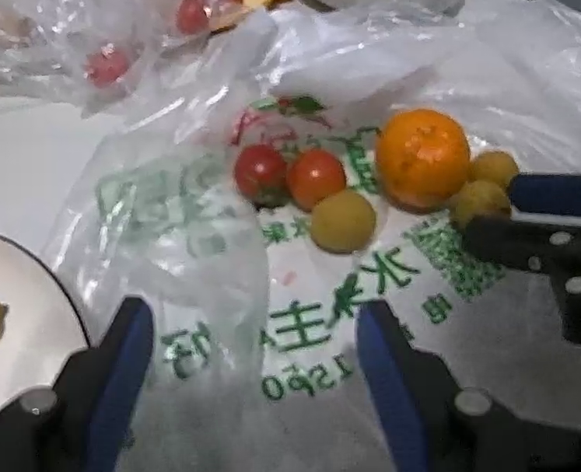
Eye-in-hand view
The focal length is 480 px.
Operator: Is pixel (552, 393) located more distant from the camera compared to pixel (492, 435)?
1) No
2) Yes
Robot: 2
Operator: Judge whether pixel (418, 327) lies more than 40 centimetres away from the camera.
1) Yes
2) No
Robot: 2
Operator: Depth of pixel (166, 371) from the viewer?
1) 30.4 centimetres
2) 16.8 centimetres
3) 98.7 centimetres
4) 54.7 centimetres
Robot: 2
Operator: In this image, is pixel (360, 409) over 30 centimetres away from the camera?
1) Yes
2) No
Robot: 2
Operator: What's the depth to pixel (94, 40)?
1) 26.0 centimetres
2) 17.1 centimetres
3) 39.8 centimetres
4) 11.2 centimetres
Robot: 1
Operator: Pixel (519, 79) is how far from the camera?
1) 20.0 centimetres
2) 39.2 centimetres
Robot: 1
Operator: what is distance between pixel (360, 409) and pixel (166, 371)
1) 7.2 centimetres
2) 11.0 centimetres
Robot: 1
